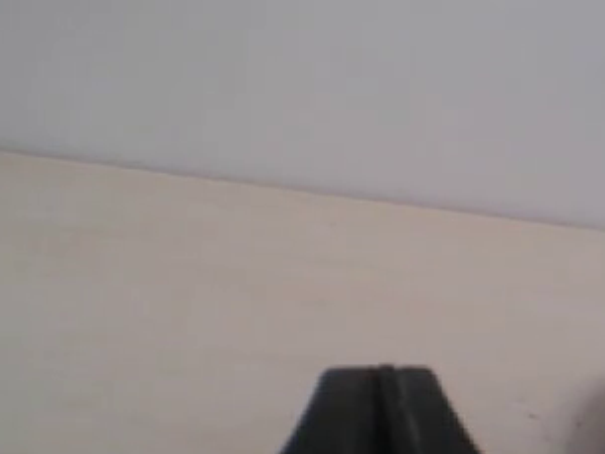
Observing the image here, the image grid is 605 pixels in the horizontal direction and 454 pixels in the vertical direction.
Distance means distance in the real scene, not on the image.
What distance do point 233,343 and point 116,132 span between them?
0.247 m

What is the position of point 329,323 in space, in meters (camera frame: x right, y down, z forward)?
(0.015, 0.054, 0.557)

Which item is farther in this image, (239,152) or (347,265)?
(239,152)

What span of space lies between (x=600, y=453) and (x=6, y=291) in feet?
1.077

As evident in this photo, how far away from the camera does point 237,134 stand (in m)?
0.707

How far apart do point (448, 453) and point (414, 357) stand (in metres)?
0.444

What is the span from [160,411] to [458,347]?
0.558ft

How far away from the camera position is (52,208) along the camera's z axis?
659 millimetres

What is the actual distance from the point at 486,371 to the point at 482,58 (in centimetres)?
23.2

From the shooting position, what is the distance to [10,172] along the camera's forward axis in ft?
2.300

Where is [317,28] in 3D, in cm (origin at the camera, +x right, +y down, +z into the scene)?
(1.0, -13.5, 66.0)

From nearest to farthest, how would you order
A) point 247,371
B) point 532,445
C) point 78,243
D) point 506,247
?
point 532,445 < point 247,371 < point 78,243 < point 506,247

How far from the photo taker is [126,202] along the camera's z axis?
675mm

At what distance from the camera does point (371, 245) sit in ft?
2.125

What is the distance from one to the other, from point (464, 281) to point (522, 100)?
0.142 metres

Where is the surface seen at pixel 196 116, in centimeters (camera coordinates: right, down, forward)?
(-7.6, -7.9, 70.4)

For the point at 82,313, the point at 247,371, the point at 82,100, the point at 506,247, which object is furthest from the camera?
the point at 82,100

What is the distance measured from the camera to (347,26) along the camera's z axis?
0.656 meters

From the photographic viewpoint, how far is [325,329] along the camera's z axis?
1.812 feet

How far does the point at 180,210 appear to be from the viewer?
673 millimetres

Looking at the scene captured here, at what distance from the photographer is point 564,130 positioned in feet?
2.206

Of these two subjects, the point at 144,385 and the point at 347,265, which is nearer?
the point at 144,385

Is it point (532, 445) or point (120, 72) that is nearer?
point (532, 445)
